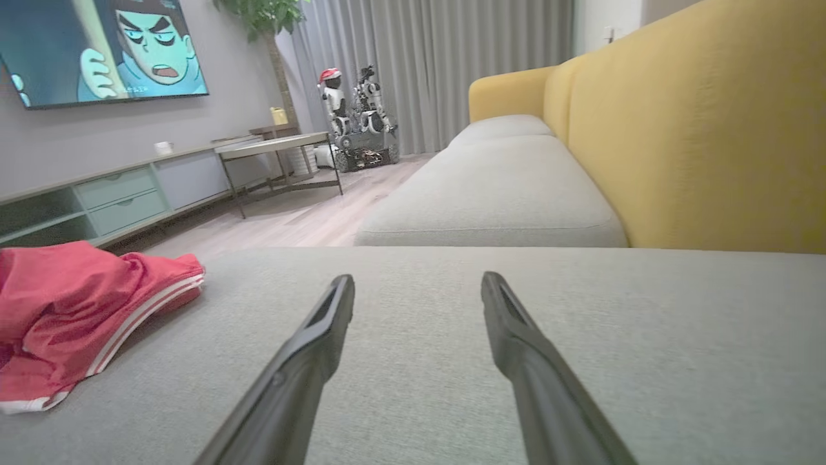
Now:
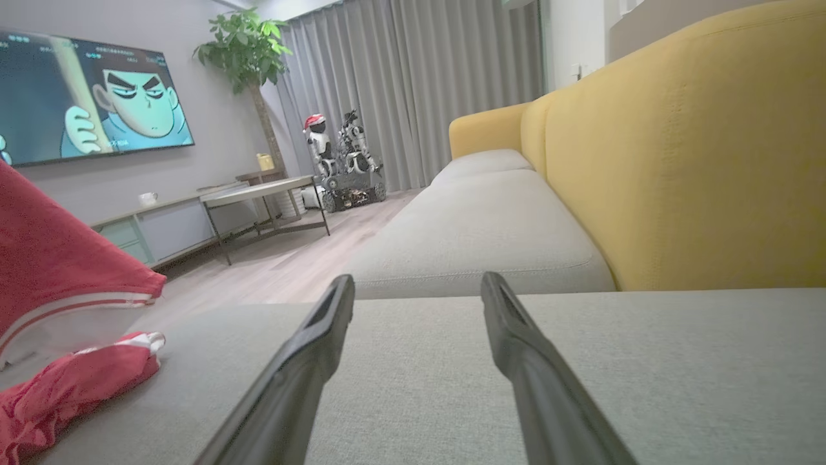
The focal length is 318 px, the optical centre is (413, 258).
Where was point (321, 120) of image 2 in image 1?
[337, 75]
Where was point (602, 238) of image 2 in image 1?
[620, 203]
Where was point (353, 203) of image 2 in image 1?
[366, 163]
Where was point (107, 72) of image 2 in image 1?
[118, 13]
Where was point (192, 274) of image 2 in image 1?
[207, 226]
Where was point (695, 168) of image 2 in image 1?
[721, 133]
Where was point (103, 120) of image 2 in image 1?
[118, 64]
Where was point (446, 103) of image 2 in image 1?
[467, 62]
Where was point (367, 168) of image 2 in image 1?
[381, 128]
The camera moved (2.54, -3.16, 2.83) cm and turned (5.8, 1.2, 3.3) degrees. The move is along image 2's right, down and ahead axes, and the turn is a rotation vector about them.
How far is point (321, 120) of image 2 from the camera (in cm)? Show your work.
Match in image 1: (337, 75)
Lens distortion: small
With the camera's turn undone = (337, 75) rotated by (-5.8, -1.2, -3.3) degrees = (325, 119)
Disparity in x = 325 − 321 = 4 px, too small to triangulate
Depth ≈ 353.5 cm
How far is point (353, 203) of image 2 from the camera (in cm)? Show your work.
Match in image 1: (366, 163)
Lens distortion: small
With the camera's turn undone = (366, 163) rotated by (-5.8, -1.2, -3.3) degrees = (356, 200)
Disparity in x = 356 − 353 = 3 px, too small to triangulate
Depth ≈ 341.6 cm
